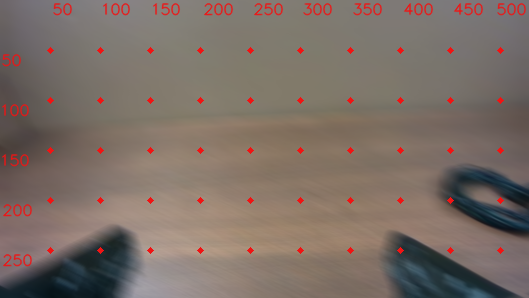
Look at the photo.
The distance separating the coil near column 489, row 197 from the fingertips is 40.7 cm.
